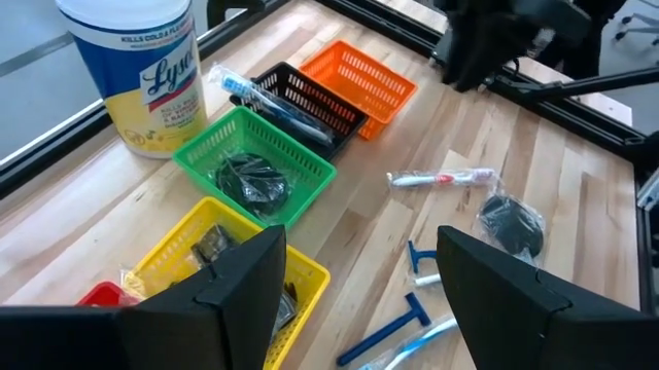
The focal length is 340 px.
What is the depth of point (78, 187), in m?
0.383
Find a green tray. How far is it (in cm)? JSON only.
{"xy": [241, 133], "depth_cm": 45.1}
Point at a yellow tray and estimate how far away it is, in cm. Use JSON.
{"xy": [168, 265], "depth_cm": 33.0}
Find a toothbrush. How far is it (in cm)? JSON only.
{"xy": [239, 86], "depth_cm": 42.7}
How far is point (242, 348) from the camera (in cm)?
6.9
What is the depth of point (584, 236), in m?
0.508
